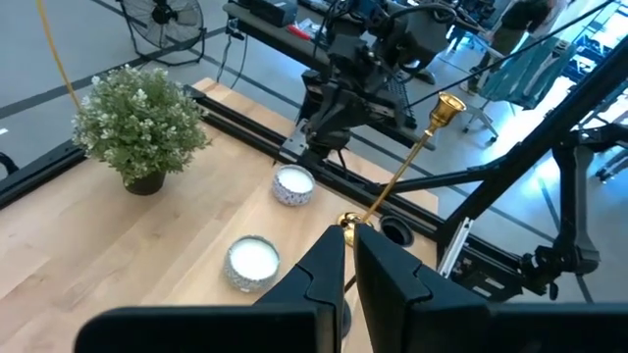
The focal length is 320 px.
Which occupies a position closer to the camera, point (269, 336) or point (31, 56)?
point (269, 336)

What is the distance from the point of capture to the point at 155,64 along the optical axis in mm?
2383

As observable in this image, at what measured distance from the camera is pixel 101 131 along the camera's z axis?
0.435m

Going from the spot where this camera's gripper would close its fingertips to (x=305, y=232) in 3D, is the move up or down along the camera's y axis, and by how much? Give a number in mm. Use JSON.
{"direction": "down", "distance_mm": 57}

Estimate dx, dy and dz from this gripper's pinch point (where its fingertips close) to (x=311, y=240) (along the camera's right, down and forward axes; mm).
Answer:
(-17, 67, 337)

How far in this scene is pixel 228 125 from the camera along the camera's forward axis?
787 millimetres

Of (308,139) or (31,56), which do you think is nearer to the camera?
(308,139)

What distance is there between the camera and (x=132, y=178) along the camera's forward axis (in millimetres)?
456

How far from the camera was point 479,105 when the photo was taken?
12.482 ft

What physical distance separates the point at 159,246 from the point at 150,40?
8.133ft

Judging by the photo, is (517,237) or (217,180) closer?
(217,180)

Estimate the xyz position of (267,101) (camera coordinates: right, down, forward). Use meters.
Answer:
(-0.393, -0.627, 2.545)

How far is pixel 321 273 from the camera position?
0.070m

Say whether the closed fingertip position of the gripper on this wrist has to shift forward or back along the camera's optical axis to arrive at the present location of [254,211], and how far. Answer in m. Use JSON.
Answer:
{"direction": "forward", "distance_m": 0.336}

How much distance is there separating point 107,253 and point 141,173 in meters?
0.138

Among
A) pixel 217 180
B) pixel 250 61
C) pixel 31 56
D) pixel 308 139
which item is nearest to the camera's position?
pixel 217 180

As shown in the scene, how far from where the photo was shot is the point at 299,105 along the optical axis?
8.797 ft

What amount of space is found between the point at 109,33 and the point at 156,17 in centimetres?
46.0

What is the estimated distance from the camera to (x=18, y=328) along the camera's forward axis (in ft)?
1.249

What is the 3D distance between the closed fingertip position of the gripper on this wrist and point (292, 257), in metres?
0.320

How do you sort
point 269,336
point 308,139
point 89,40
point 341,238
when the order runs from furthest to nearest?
point 89,40
point 308,139
point 341,238
point 269,336

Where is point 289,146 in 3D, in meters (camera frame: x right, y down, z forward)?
(-0.066, -0.082, 0.792)

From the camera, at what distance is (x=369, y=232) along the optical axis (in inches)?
3.80

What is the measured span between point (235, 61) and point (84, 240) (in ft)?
8.742

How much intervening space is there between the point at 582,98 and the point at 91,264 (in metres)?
0.806

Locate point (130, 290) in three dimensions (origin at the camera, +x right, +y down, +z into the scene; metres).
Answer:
(-0.268, 0.160, 0.454)

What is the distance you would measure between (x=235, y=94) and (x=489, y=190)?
0.690m
